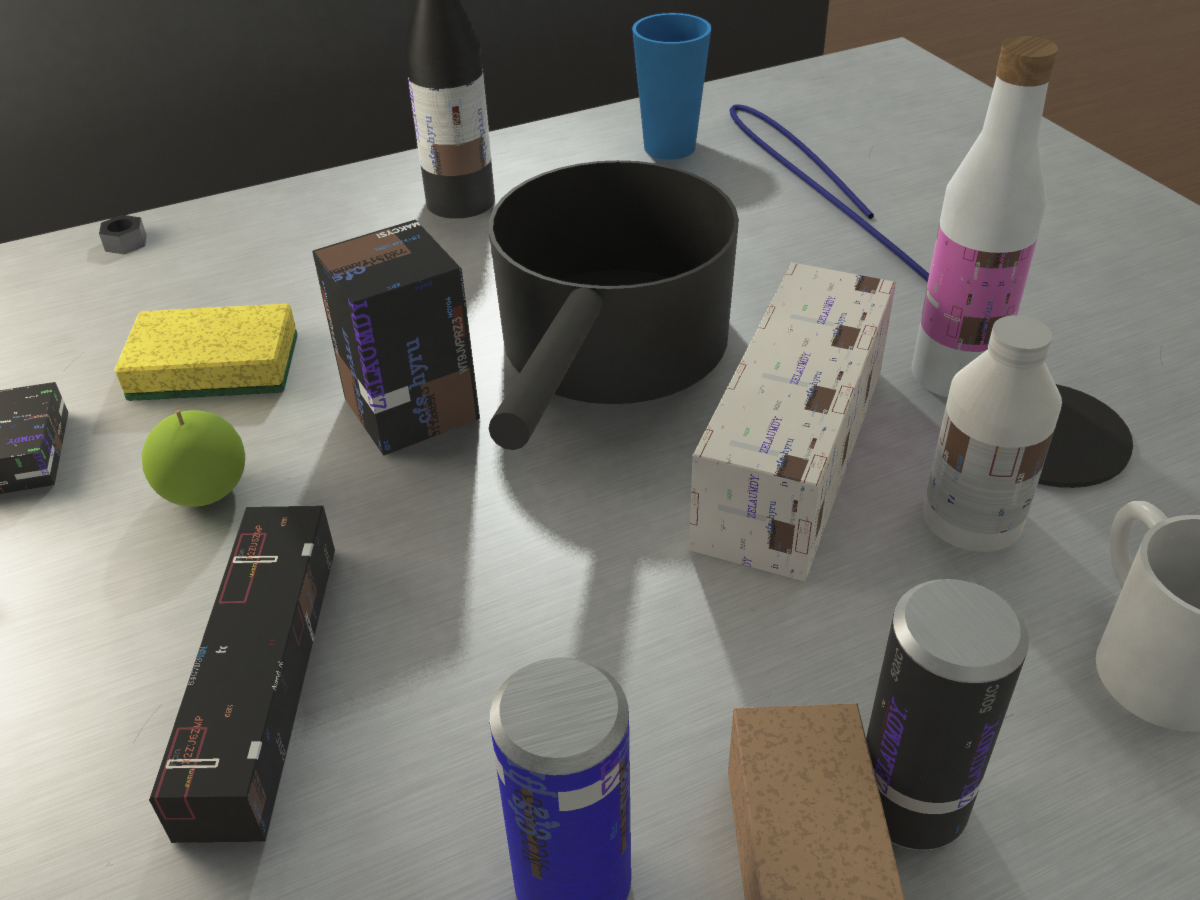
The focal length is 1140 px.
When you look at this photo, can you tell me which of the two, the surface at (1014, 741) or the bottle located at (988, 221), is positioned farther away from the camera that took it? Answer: The bottle located at (988, 221)
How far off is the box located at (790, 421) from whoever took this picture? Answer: 643 mm
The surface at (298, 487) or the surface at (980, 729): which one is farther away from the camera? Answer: The surface at (298, 487)
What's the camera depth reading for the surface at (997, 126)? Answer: 665 mm
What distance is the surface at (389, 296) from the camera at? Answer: 676 mm
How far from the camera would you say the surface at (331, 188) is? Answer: 1017 mm
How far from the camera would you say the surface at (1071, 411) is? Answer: 755 mm
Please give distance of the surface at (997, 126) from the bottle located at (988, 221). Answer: 55 mm
